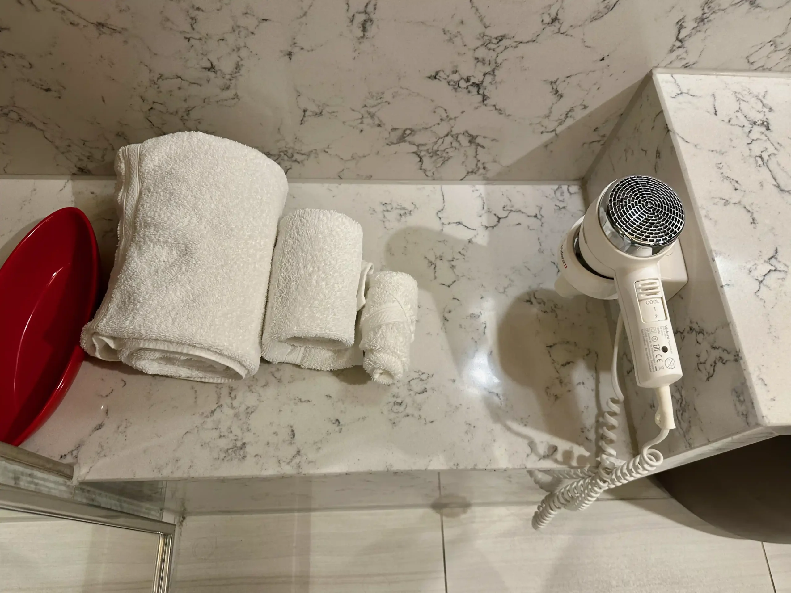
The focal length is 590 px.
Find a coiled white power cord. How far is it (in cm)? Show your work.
Pixel: (606, 459)
Opposite edges: (537, 529), (623, 318)
Size in pixels = sqrt((623 - 537)**2 + (529 - 318)**2) = 228 px
True size ~ 27.8 cm
Depth = focal length * true size / size in pixels = 590 * 27.8 / 228 = 71.9 cm
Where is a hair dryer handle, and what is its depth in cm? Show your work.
Pixel: (649, 326)
Opposite edges: (634, 269), (661, 386)
Size in pixels = sqrt((661 - 634)**2 + (386 - 269)**2) = 120 px
True size ~ 12.2 cm
Depth = focal length * true size / size in pixels = 590 * 12.2 / 120 = 60.0 cm
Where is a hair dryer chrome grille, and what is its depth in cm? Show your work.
Pixel: (641, 215)
Opposite edges: (599, 206), (683, 224)
Size in pixels = sqrt((683 - 599)**2 + (224 - 206)**2) = 86 px
True size ~ 8.6 cm
Depth = focal length * true size / size in pixels = 590 * 8.6 / 86 = 59.0 cm
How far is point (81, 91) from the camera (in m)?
0.729
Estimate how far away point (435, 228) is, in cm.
86.0
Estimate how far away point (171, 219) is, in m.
0.659
